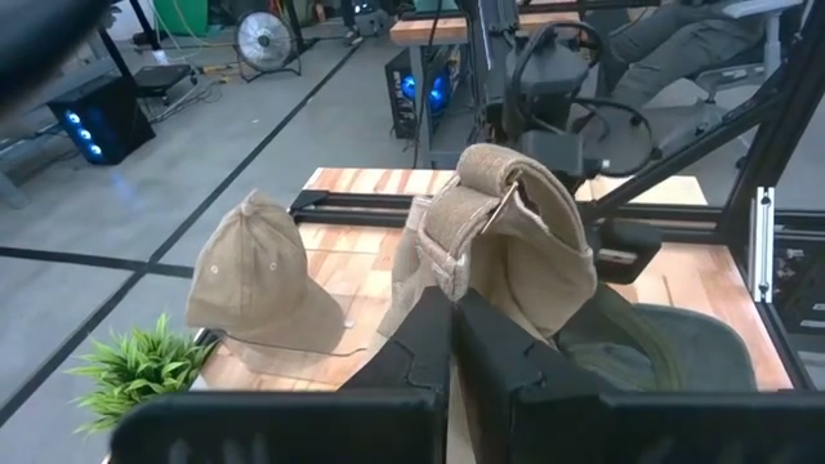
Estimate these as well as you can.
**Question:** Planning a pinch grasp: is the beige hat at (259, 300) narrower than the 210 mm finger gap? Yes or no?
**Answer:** Yes.

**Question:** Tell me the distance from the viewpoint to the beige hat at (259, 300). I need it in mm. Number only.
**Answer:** 486

